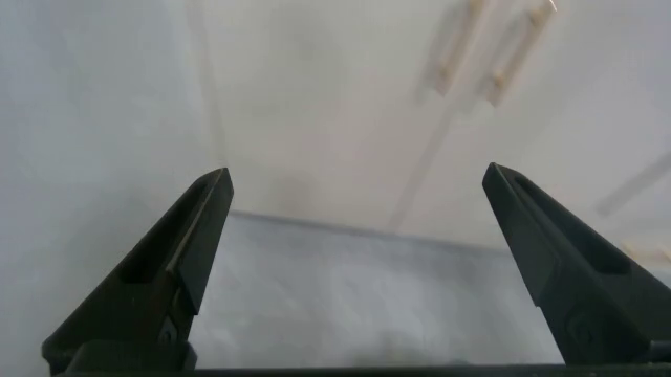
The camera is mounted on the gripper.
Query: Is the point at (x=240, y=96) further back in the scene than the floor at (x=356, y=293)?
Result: No.
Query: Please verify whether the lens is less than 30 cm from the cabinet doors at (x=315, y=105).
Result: No.
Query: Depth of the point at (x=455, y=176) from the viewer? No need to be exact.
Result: 66 cm.
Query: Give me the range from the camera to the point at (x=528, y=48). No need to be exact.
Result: 45 cm.
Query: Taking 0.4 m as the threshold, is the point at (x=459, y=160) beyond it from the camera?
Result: Yes.
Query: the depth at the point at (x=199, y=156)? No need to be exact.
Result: 63 cm.
